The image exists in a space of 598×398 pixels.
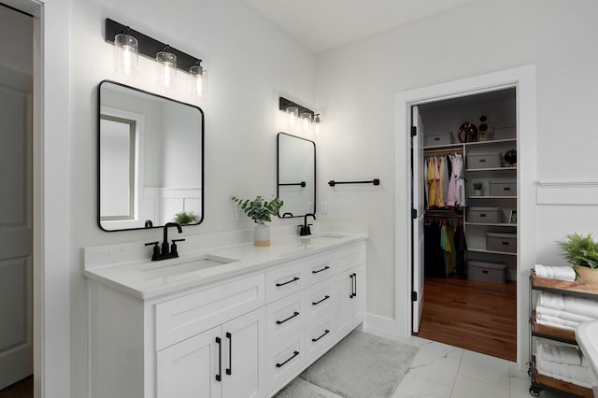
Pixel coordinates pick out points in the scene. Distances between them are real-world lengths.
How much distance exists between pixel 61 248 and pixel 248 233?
1.18 metres

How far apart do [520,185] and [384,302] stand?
1.46m

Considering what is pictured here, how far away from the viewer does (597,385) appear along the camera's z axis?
933 mm

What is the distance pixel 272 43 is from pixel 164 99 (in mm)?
1273

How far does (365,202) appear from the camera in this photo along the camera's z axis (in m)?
2.88

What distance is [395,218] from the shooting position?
8.86ft

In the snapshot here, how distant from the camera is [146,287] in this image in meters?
1.18

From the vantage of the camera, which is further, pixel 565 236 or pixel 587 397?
pixel 565 236

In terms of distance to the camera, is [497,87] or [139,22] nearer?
[139,22]

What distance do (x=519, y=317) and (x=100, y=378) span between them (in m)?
2.62

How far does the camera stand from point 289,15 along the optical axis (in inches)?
101

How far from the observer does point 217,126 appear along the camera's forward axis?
2135mm

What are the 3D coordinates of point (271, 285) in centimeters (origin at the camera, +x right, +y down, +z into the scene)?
(-16, 50, 175)

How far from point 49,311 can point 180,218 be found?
76cm

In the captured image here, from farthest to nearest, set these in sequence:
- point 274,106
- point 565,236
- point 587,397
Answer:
1. point 274,106
2. point 565,236
3. point 587,397

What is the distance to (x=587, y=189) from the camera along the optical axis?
1946mm

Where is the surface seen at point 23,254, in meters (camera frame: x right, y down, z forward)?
(-1.88, 0.38, 2.05)

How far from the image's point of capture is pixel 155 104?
1.77 m

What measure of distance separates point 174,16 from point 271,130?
3.52 ft

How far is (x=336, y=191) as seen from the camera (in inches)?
121

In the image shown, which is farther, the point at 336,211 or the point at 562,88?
the point at 336,211

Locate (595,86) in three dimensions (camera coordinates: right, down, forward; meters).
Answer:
(1.91, -0.73, 1.94)

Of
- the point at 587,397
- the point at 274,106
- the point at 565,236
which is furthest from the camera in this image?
the point at 274,106
